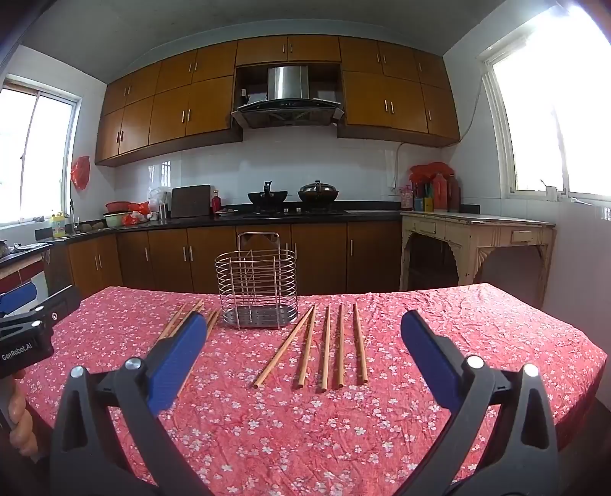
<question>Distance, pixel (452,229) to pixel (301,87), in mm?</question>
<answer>1582</answer>
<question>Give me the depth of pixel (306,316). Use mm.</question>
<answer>449</answer>
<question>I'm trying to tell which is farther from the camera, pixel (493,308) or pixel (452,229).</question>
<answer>pixel (452,229)</answer>
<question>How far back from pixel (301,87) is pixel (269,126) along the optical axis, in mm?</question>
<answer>326</answer>
